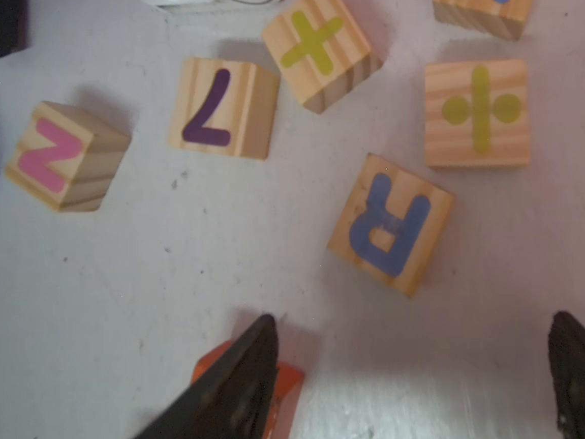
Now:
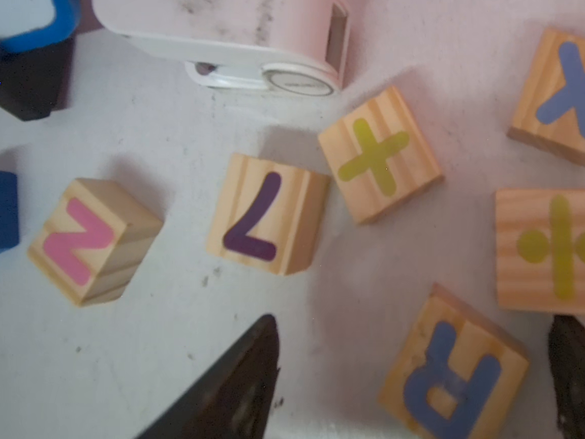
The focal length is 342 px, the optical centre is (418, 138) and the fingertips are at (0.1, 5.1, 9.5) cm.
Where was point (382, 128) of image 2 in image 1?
[317, 17]
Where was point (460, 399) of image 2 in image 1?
[397, 234]
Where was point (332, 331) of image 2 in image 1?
[291, 210]
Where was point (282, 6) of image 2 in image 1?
out of view
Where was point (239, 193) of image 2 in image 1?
[193, 91]
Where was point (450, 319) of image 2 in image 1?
[385, 170]
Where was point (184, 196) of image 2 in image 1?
[147, 112]
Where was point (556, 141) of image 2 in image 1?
[471, 8]
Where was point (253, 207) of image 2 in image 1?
[206, 102]
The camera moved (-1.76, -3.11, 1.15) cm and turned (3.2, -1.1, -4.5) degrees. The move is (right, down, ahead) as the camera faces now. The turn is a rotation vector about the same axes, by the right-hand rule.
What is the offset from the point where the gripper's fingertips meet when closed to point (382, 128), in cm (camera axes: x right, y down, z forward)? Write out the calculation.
Same point in image 1: (317, 17)
Lens distortion: small
With the camera's turn undone = (317, 17) rotated by (-3.2, 1.1, 4.5) degrees = (335, 32)
Disparity in y = 32 − 128 = -96 px
Pixels from centre = 32 − 138 = -106 px
Depth = (focal length × move down − pixels from centre × move ahead) ÷ disparity = (342 × (-3.11) − (-106) × 1.15) ÷ (-96) = (-1063.62 − (-121.9)) ÷ (-96) = -941.72 ÷ (-96) = 9.8 cm
Right of the camera = (x − centre x) × depth ÷ focal length = (382 − 418) × 9.8 ÷ 342 = -1.0 cm
Down from the camera = (y − centre y) × depth ÷ focal length = (128 − 138) × 9.8 ÷ 342 = -0.3 cm
Offset = (right, down, depth) − fingertips = (-1.0, -0.3, 9.8) − (0.1, 5.1, 9.5) = (-1.1, -5.4, 0.3) cm
Is that point where the fingertips would close? no
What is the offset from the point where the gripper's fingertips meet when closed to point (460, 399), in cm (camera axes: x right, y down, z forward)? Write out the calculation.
Same point in image 1: (397, 234)
Lens distortion: small
With the camera's turn undone = (397, 234) rotated by (-3.2, 1.1, 4.5) degrees = (395, 253)
Disparity in y = 253 − 399 = -146 px
Pixels from centre = 253 − 138 = 115 px
Depth = (focal length × move down − pixels from centre × move ahead) ÷ disparity = (342 × (-3.11) − 115 × 1.15) ÷ (-146) = (-1063.62 − 132.25) ÷ (-146) = -1195.87 ÷ (-146) = 8.2 cm
Right of the camera ≈ 1.0 cm
Down from the camera ≈ 5.8 cm
Offset = (right, down, depth) − fingertips = (1.0, 5.8, 8.2) − (0.1, 5.1, 9.5) = (0.9, 0.7, -1.3) cm
Is that point where the fingertips would close? yes
